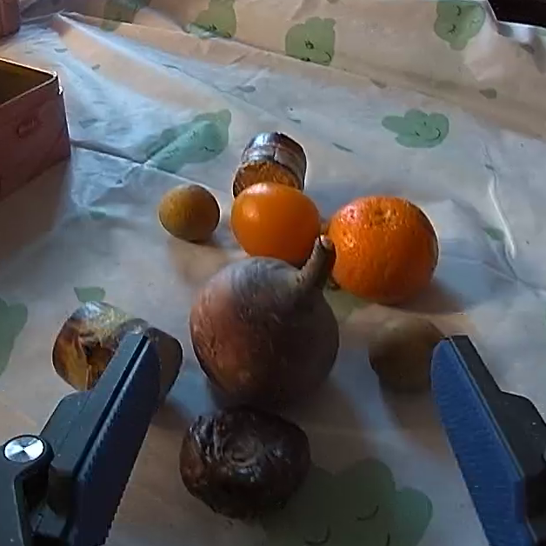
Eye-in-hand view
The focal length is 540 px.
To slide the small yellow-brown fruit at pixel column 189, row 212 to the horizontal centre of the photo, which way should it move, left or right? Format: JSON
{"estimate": "right"}
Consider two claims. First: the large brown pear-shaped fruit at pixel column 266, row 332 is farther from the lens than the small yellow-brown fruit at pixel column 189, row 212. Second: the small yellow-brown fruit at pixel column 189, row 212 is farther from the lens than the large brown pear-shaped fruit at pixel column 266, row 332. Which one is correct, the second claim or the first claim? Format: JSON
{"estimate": "the second claim"}
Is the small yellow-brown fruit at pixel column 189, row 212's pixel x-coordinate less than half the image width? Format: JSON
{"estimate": "yes"}
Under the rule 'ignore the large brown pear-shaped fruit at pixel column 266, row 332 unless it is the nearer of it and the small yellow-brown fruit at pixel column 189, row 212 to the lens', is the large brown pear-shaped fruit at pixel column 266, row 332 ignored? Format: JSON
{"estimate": "no"}
